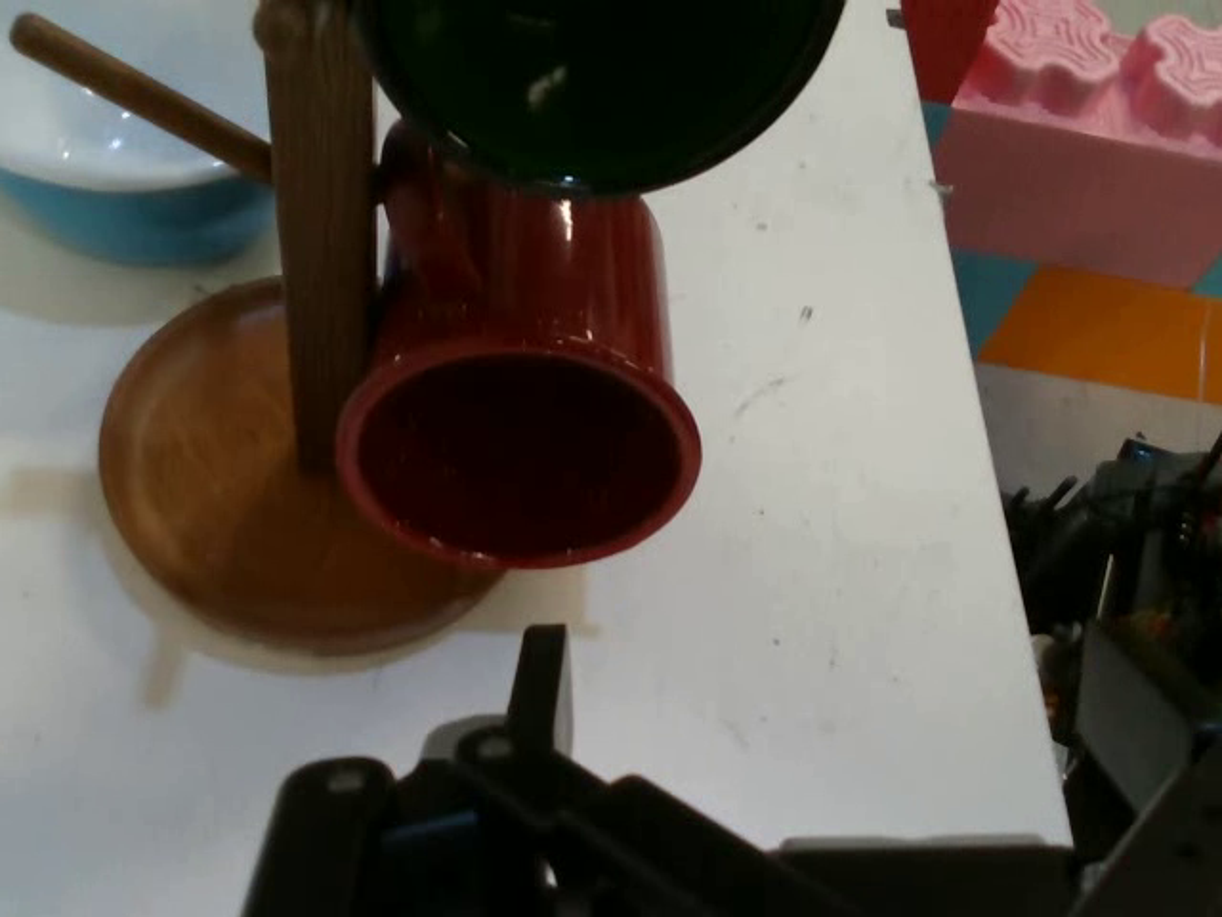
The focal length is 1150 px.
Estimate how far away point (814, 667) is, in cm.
39.3
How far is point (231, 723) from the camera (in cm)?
35.1
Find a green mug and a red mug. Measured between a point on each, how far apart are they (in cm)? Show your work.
Green mug: at (562, 96), depth: about 23.7 cm
Red mug: at (520, 430), depth: about 38.3 cm
Offset in the image plane: about 6.8 cm
Depth offset = 38.3 - 23.7 = 14.6 cm
Straight-line distance = sqrt(offset in the image plane^2 + depth offset^2) = sqrt(6.8^2 + 14.6^2) = 16.1 cm
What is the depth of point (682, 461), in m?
0.314
